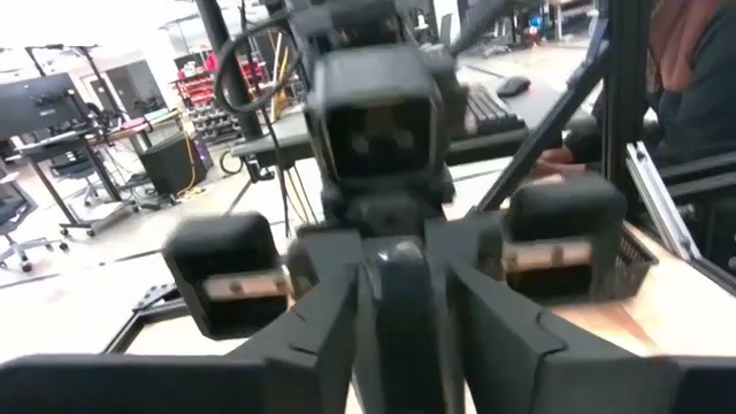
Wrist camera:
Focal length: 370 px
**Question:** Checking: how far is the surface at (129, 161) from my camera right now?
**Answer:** 4.21 metres

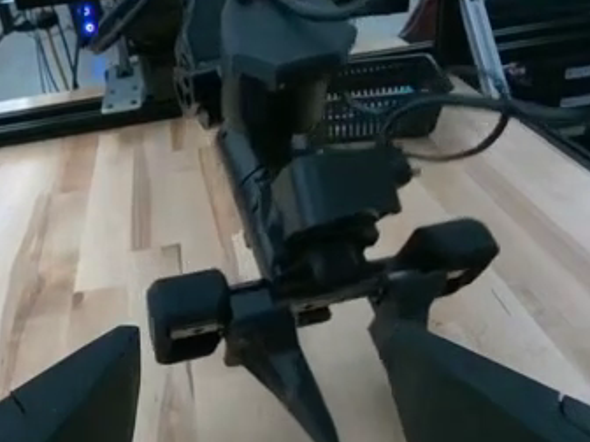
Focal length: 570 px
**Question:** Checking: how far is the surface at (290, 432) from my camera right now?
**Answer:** 0.31 metres

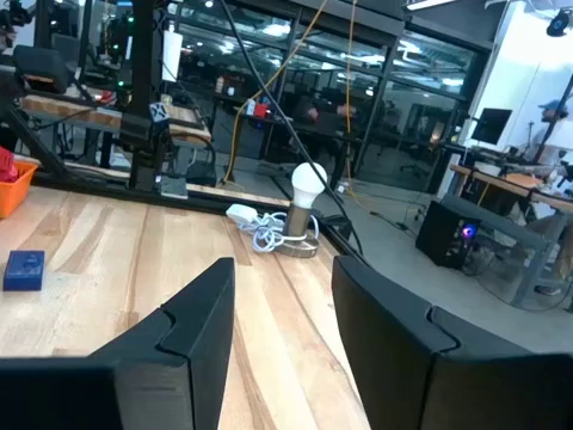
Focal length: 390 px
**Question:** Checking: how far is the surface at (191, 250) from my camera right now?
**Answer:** 0.59 metres

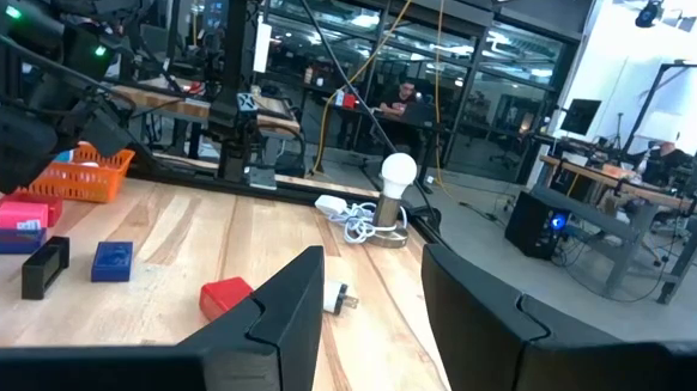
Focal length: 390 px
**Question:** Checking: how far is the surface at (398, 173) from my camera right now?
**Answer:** 0.66 metres

